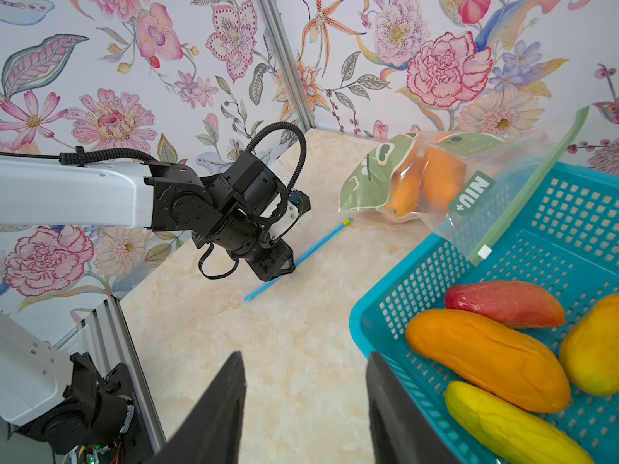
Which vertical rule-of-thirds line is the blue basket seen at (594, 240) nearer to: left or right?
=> right
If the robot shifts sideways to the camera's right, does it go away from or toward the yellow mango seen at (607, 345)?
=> toward
